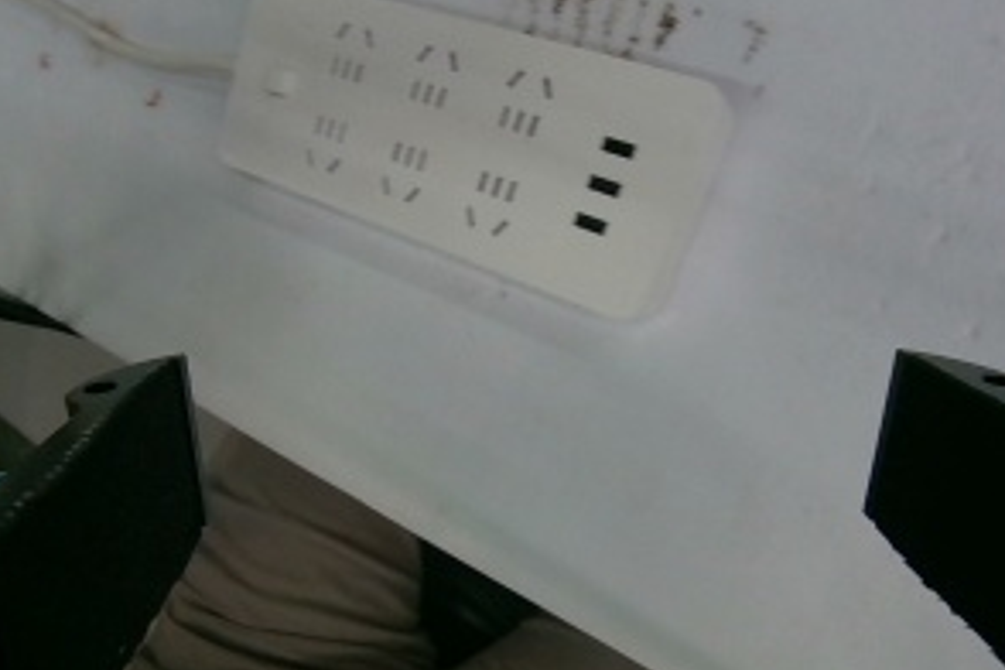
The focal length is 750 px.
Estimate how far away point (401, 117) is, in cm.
30.1
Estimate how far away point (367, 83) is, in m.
0.306
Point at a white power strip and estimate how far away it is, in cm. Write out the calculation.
Location: (517, 148)
Endpoints: (443, 248), (500, 29)
Span in pixels = sqrt((500 - 443)**2 + (248 - 29)**2) = 226 px
True span ~ 8.4 cm
Depth = focal length * true span / span in pixels = 750 * 8.4 / 226 = 27.9 cm
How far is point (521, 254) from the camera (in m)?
0.284
